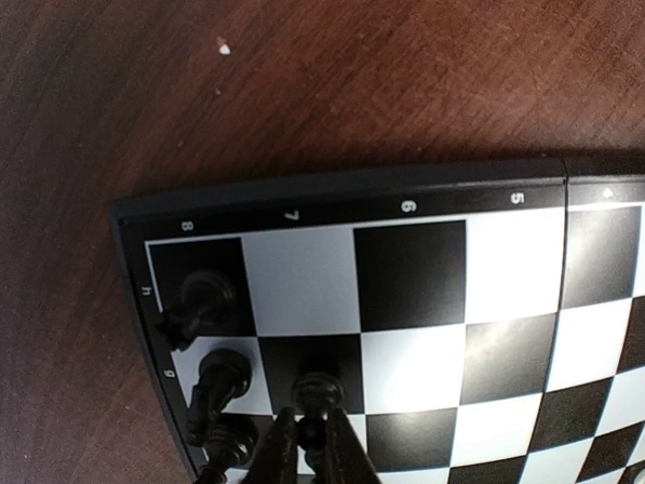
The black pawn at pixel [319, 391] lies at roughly 4.1 inches from the camera.
